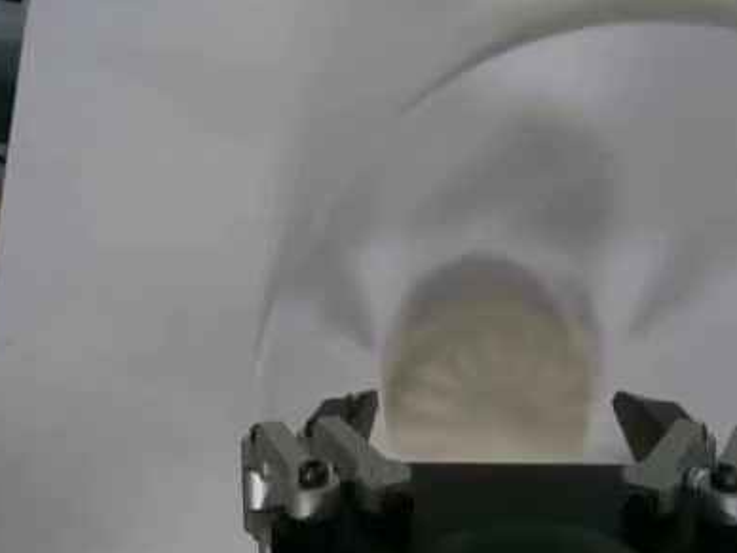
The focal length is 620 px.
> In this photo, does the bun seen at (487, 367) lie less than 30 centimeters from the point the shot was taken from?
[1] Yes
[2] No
1
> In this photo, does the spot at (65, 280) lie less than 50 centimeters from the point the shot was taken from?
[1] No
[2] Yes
2
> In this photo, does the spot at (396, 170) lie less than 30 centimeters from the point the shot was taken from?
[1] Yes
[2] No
1
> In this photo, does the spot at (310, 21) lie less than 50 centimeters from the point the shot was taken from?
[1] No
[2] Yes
2
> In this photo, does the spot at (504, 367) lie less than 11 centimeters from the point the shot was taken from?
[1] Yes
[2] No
2
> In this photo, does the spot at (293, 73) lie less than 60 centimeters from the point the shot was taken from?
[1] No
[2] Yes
2
